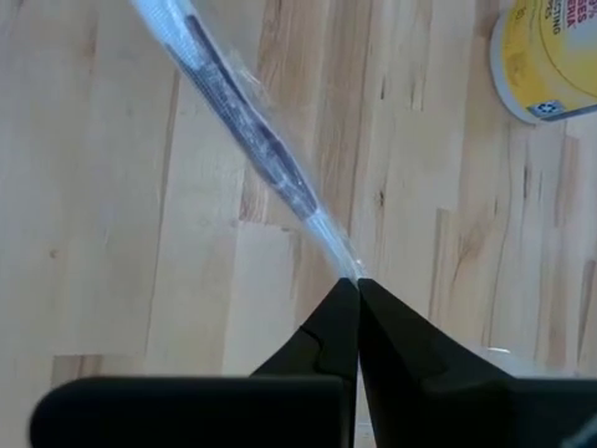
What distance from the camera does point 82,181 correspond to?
8.46 inches

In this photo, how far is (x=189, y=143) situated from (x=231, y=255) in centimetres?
7.0

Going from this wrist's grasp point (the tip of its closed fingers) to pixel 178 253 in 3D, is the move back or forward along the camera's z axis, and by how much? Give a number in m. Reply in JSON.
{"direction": "forward", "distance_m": 0.126}

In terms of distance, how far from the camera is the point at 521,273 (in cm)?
35.2

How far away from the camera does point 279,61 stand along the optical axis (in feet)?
0.846

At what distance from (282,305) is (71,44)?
0.186 meters

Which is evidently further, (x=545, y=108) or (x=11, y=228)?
(x=545, y=108)

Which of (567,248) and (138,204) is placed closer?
(138,204)

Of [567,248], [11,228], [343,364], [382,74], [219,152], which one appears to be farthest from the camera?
[567,248]

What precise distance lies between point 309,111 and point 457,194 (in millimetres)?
141

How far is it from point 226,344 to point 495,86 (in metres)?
0.295

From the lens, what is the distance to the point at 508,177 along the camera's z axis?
1.127ft

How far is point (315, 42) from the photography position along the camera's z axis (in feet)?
0.880

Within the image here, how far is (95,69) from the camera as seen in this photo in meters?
0.217

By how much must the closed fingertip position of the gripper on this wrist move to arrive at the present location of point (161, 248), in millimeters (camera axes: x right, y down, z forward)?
(-93, -5, 122)

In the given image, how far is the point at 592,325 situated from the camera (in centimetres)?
39.6

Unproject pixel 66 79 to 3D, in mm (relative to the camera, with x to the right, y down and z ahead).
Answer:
(-118, -74, 212)

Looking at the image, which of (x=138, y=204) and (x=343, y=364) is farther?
(x=138, y=204)

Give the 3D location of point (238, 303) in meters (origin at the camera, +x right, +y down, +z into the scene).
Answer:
(-0.036, 0.048, 0.248)

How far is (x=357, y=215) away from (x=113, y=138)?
15.8 cm

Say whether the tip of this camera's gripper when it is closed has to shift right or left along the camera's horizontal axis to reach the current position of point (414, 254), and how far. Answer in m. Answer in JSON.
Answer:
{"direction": "right", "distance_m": 0.072}

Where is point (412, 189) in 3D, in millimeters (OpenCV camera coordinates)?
(86, -26, 301)

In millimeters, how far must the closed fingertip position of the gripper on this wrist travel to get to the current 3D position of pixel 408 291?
206

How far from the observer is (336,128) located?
275 mm

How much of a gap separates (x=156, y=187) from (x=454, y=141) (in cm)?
22.7

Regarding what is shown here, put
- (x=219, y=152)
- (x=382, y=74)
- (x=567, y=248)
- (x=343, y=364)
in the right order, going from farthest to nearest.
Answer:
1. (x=567, y=248)
2. (x=382, y=74)
3. (x=219, y=152)
4. (x=343, y=364)

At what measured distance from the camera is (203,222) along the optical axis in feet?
0.786
